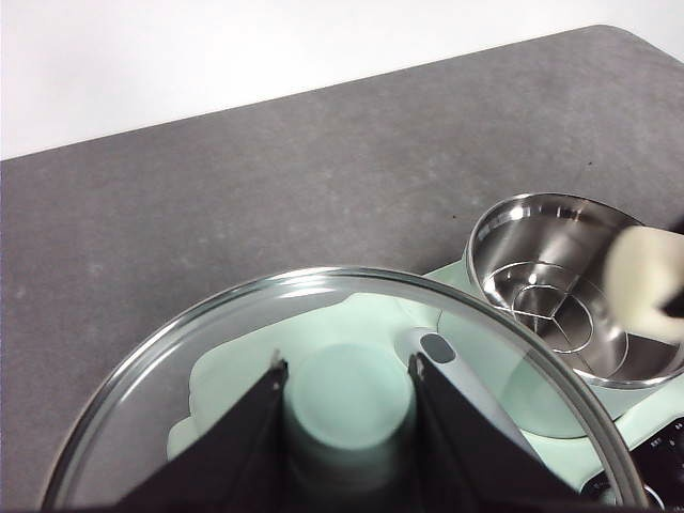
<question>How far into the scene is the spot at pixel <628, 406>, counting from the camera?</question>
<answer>I'd say 30.7 cm.</answer>
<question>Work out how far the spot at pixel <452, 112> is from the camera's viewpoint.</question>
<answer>The camera is 68.1 cm from the spot at pixel <452, 112>.</answer>
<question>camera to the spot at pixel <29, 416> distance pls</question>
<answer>It's about 37.1 cm away.</answer>
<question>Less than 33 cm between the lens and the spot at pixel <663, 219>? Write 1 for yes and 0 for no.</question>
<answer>0</answer>
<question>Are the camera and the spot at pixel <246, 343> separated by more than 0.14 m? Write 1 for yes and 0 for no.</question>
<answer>1</answer>
